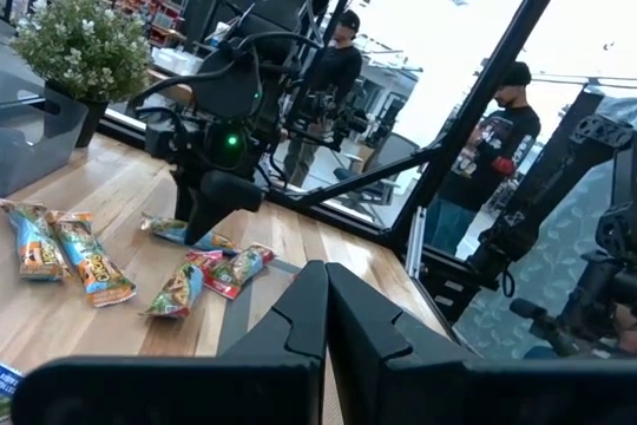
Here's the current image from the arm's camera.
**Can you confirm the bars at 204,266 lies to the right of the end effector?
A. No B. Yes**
A

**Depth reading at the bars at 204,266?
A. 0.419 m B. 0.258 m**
A

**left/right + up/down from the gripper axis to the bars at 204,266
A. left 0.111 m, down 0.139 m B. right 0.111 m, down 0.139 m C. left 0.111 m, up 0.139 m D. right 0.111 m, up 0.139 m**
A

